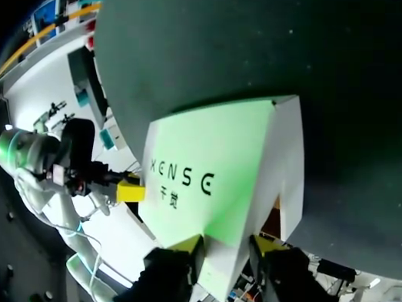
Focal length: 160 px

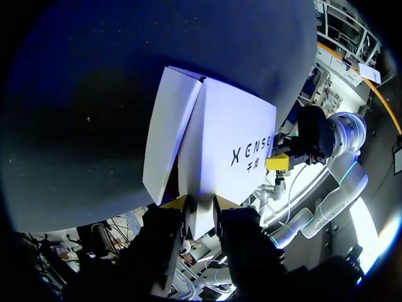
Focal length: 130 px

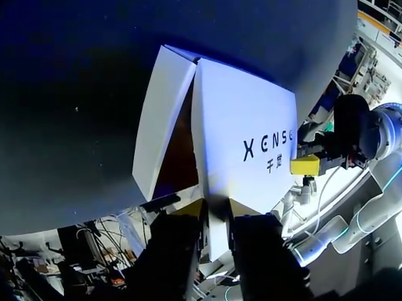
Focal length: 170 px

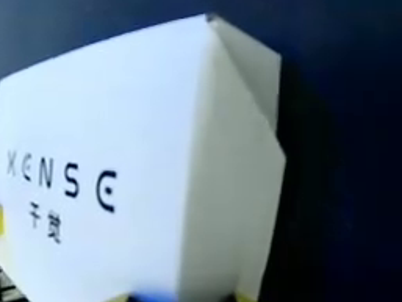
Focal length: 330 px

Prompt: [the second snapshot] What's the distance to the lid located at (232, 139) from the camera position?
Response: Approximately 11 centimeters

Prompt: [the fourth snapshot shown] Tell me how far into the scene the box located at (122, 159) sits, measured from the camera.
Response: Approximately 11 centimeters

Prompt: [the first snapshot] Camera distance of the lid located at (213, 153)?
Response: Approximately 11 centimeters

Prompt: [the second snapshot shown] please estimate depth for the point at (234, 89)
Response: Approximately 10 centimeters

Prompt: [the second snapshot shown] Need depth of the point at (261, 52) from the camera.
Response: Approximately 14 centimeters

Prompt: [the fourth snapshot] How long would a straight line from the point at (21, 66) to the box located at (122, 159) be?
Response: Approximately 26 centimeters

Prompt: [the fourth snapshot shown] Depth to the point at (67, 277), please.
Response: Approximately 13 centimeters

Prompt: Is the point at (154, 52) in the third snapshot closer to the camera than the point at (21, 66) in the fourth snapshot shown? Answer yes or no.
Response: Yes

